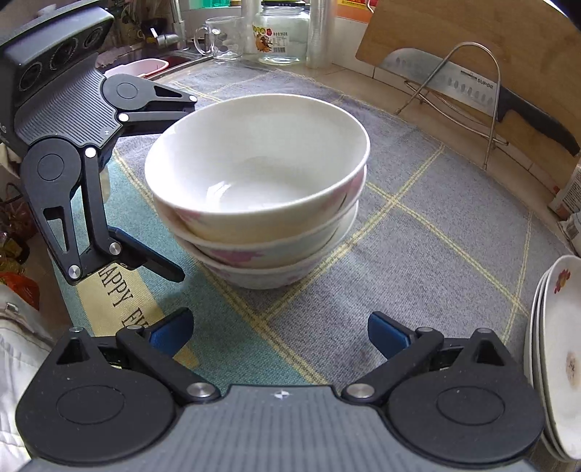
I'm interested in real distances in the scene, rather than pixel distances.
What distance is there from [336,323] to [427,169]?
0.20m

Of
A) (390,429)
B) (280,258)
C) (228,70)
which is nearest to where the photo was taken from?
(390,429)

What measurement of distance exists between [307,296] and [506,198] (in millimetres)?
276

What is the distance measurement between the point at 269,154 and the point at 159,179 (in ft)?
0.24

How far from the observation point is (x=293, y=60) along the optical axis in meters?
0.42

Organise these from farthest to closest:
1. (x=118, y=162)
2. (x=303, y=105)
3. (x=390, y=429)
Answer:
(x=118, y=162)
(x=303, y=105)
(x=390, y=429)

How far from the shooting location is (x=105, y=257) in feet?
0.41

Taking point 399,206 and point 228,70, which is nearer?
point 399,206

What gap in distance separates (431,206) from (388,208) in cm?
4.8

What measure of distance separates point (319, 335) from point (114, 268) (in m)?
0.15

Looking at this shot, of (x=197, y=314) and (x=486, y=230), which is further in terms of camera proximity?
(x=486, y=230)

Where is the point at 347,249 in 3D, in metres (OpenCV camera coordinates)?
(0.047, 0.001, 0.188)

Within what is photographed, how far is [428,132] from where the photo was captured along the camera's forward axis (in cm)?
29.5

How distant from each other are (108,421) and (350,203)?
0.11 m

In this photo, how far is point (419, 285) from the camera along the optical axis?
0.17 meters

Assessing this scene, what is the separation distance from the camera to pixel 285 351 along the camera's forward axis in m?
0.15

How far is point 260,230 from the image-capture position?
9.5 centimetres

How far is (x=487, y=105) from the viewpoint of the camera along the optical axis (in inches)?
8.73

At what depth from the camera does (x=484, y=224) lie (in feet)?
0.68

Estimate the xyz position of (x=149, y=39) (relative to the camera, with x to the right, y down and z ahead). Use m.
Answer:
(-0.443, -0.705, 0.621)

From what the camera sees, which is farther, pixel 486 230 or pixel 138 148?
pixel 138 148

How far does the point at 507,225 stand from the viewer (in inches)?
8.27

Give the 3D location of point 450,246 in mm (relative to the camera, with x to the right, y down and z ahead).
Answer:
(140, -2, 192)
